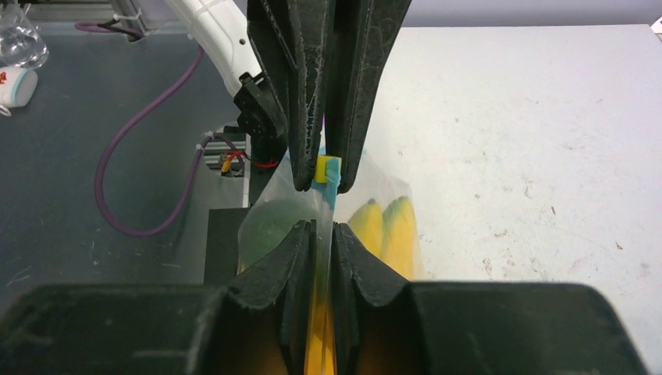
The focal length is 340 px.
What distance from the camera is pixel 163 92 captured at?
1.797 feet

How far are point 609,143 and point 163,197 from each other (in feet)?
2.26

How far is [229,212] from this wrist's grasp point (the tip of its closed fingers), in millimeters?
329

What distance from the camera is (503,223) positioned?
46.8 centimetres

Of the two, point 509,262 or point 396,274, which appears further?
point 509,262

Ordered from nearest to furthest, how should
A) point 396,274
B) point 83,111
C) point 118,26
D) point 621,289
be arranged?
point 396,274 → point 621,289 → point 83,111 → point 118,26

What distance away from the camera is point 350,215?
1.510ft

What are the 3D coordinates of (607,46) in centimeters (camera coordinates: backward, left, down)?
(-64.7, -54.0, -27.2)

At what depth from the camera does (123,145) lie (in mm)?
500

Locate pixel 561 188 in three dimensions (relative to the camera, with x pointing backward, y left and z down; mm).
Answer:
(-498, -346, 2)

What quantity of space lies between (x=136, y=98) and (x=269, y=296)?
58.3 centimetres

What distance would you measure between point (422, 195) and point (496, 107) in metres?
0.22

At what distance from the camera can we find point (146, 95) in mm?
546

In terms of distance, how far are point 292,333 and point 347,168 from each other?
2.26 inches

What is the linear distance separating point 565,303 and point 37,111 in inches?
27.52

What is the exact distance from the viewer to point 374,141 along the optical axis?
523 mm

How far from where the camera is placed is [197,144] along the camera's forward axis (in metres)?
0.50

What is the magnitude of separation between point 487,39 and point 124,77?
2.159 feet

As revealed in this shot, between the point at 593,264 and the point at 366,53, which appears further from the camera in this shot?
the point at 593,264

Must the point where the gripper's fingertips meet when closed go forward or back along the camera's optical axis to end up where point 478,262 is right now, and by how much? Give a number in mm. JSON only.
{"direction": "forward", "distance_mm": 292}

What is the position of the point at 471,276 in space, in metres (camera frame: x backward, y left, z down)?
(-0.433, -0.183, 0.115)

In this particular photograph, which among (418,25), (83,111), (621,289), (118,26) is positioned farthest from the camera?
(418,25)

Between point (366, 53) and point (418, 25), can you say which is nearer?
point (366, 53)

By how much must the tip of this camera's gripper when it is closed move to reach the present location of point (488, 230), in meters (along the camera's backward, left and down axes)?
(-0.313, -0.222, 0.042)

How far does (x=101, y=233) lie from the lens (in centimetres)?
43.7

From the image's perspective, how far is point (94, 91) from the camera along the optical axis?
1.795ft

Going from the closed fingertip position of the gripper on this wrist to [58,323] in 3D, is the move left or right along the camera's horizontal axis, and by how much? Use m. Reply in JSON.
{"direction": "left", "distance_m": 0.022}
